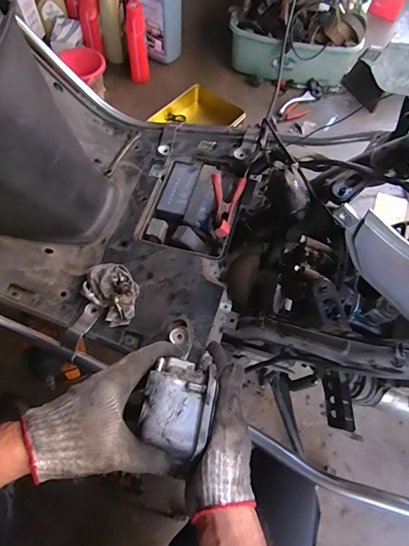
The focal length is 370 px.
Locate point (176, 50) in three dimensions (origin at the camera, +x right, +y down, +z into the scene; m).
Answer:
(-0.101, -0.801, 1.323)

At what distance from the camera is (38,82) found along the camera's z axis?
488mm

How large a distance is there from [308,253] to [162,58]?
44.72 inches

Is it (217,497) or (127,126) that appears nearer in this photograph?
(217,497)

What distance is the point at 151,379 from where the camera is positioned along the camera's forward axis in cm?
34.8

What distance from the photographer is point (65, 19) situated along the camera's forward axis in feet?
3.940

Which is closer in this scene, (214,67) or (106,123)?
(106,123)

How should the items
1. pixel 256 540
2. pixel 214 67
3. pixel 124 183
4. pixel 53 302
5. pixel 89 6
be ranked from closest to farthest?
pixel 256 540
pixel 53 302
pixel 124 183
pixel 89 6
pixel 214 67

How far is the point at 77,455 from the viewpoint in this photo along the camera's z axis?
0.989 ft

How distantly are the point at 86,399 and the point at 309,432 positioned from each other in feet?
2.033

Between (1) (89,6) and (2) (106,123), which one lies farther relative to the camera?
(1) (89,6)

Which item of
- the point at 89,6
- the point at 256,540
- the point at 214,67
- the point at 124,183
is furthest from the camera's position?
the point at 214,67

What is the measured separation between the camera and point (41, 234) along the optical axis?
596mm

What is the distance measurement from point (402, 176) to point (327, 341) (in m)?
0.299

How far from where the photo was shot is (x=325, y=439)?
792mm

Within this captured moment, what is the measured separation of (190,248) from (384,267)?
384mm

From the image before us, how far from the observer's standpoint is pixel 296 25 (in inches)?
46.30

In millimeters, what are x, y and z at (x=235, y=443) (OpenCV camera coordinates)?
(26, 143, 309)

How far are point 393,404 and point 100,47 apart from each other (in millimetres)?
1398

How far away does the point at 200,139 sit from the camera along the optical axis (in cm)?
71.9

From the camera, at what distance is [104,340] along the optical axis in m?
0.556

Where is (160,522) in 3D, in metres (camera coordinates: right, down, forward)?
(-0.085, 0.479, 0.707)

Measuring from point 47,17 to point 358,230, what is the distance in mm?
1382
